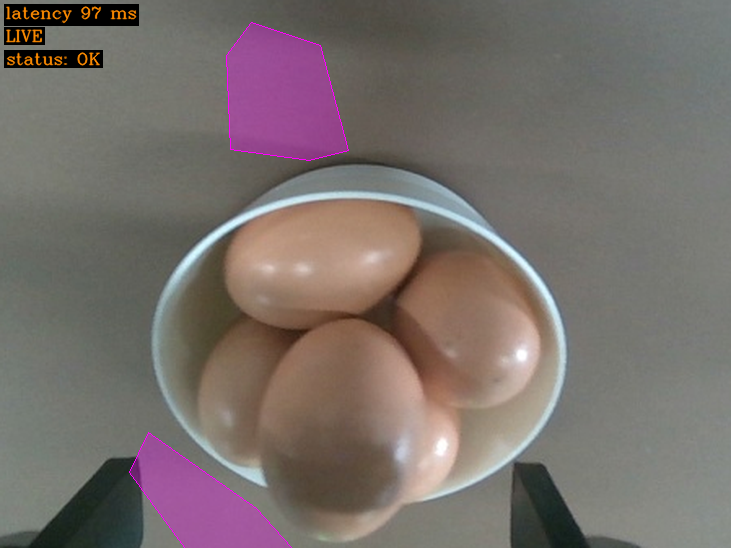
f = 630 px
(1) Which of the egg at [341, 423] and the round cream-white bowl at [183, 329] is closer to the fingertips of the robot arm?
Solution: The egg.
